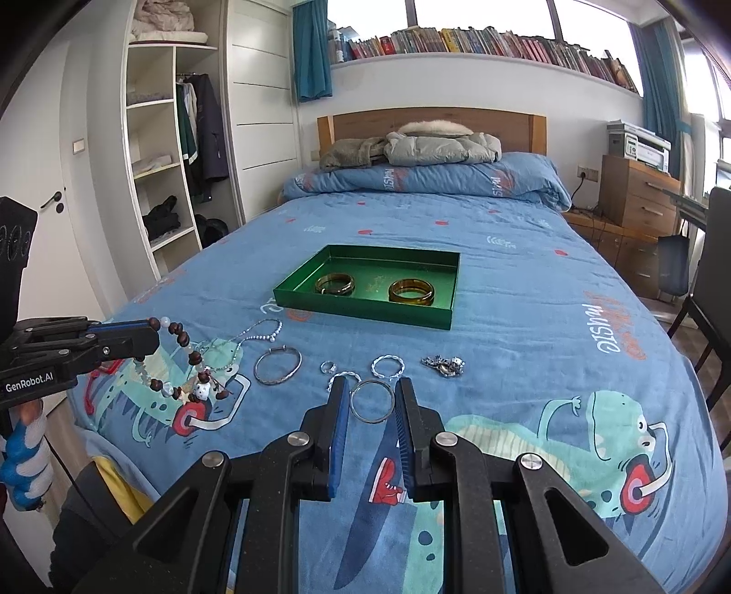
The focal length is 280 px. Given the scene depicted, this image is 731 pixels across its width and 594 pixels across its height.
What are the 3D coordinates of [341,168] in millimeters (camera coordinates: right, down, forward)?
(-171, -780, 1392)

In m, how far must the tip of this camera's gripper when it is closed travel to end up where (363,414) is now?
0.17

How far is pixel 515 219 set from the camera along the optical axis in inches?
35.63

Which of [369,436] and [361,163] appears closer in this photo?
[369,436]

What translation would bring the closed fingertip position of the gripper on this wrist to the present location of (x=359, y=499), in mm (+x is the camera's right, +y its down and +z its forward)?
(-12, 130, 81)

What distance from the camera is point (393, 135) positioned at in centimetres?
129.9

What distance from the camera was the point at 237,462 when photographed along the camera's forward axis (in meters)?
0.07

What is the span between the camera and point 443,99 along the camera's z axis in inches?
55.30

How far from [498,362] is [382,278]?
0.28 meters

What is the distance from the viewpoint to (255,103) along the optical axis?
4.379 ft

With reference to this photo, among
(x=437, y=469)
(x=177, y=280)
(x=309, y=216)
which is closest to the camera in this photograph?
(x=437, y=469)

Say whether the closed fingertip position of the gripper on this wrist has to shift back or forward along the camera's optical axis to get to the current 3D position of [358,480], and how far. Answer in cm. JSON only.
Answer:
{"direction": "forward", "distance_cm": 9.7}

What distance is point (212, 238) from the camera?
4.944 feet

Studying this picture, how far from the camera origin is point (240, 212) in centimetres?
152.5

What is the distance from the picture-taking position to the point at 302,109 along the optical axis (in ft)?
5.58

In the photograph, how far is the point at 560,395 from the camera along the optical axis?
267mm

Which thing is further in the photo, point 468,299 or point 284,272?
point 284,272

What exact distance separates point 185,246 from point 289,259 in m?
1.15

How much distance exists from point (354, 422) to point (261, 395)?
0.13 m

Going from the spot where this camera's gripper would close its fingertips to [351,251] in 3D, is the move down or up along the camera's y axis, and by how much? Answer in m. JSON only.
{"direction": "up", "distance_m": 0.172}

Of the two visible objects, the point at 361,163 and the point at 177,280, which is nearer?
the point at 177,280

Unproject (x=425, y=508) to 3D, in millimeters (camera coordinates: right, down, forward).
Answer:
(45, 170, 197)

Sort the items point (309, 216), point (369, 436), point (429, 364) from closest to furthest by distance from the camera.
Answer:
point (369, 436), point (429, 364), point (309, 216)

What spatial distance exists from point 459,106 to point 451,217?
1.15m

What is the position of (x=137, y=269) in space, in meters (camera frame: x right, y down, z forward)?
(-1.141, -0.204, 1.002)

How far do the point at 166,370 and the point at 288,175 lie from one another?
74.34 inches

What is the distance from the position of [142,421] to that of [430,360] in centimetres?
42.1
